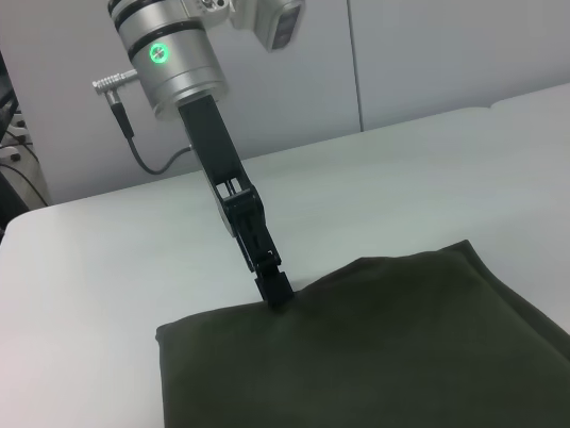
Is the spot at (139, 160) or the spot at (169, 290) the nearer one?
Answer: Closer: the spot at (169, 290)
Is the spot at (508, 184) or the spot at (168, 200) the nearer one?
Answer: Closer: the spot at (508, 184)
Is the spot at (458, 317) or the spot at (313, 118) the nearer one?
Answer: Closer: the spot at (458, 317)
